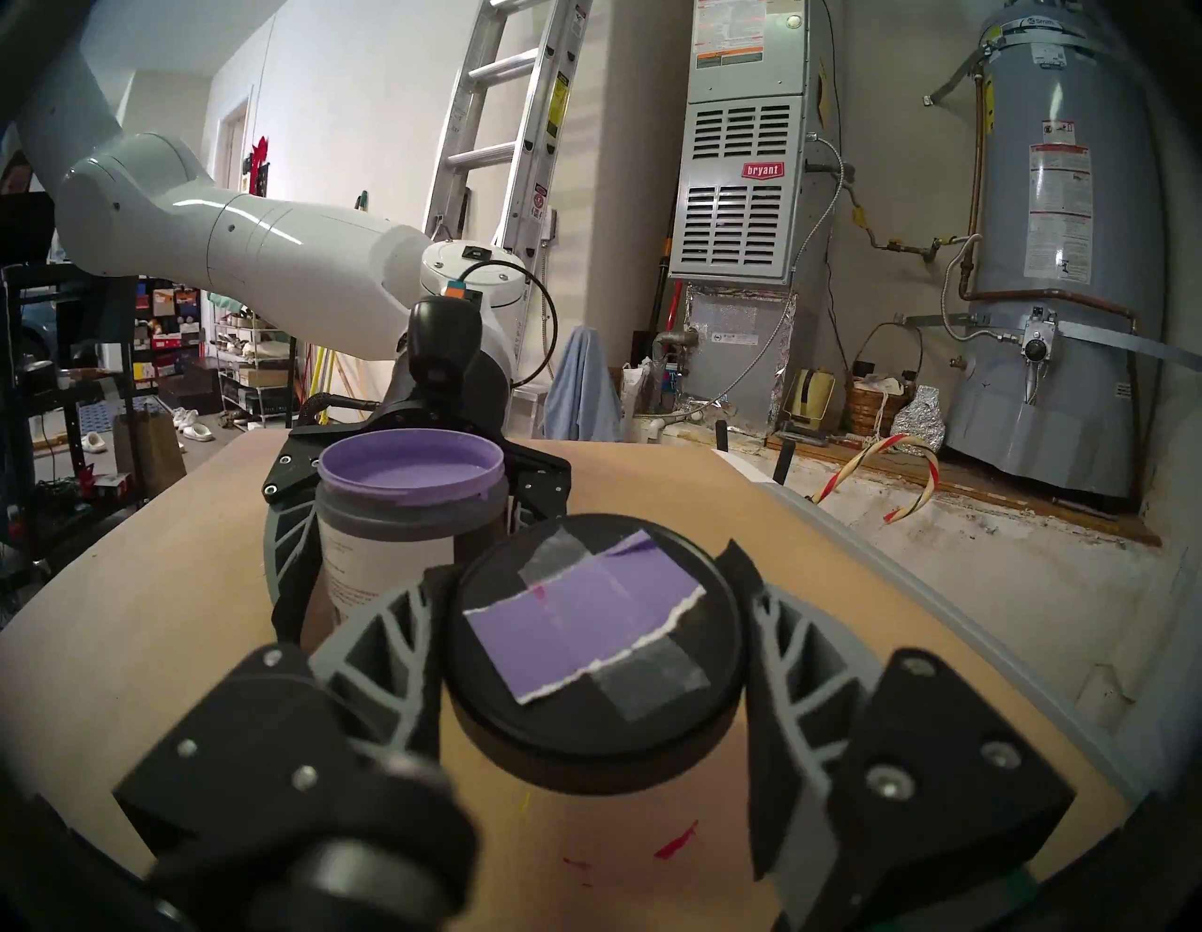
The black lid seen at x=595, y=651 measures 6.1 cm across.
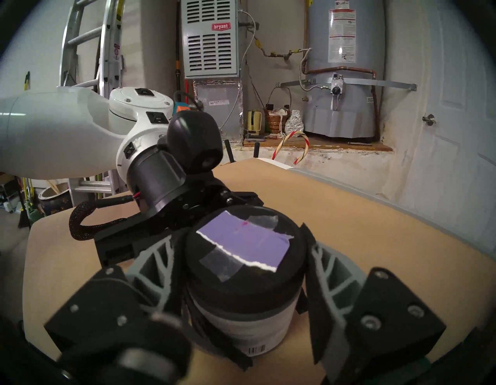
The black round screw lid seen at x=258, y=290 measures 5.9 cm across.
